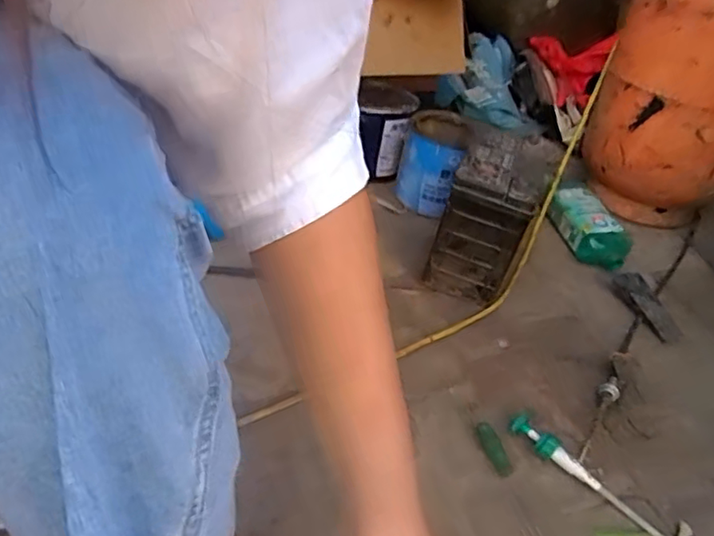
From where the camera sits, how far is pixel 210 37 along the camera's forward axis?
10.03 inches

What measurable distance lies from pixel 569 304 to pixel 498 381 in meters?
0.28

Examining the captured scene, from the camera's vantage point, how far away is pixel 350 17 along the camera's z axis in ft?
0.91

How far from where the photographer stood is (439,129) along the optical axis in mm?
1171

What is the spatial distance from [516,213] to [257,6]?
0.66 meters

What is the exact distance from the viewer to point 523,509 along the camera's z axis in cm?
68.9

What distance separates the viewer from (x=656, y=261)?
119.8cm

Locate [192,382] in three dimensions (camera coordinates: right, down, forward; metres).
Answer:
(-0.067, 0.047, 0.242)

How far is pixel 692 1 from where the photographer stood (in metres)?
1.05

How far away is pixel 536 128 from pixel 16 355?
4.562 ft

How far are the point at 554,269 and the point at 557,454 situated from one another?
0.49 m

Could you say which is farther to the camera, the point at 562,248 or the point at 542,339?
the point at 562,248

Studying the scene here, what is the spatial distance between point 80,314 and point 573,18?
1898 millimetres

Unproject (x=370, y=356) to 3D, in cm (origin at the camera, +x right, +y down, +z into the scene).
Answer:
(0.7, 4.8, 31.9)

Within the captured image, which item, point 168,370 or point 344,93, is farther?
point 344,93

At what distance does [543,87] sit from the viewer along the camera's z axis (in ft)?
4.67

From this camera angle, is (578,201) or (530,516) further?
(578,201)

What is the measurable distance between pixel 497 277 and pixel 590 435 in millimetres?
268

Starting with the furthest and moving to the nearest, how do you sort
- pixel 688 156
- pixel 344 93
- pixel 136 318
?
pixel 688 156 > pixel 344 93 > pixel 136 318

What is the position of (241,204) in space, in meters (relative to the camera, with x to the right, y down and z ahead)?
(-0.065, -0.035, 0.334)

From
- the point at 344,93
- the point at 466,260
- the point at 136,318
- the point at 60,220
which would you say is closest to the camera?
the point at 60,220

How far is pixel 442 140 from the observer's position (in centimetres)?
114.9

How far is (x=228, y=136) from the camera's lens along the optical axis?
0.29 metres
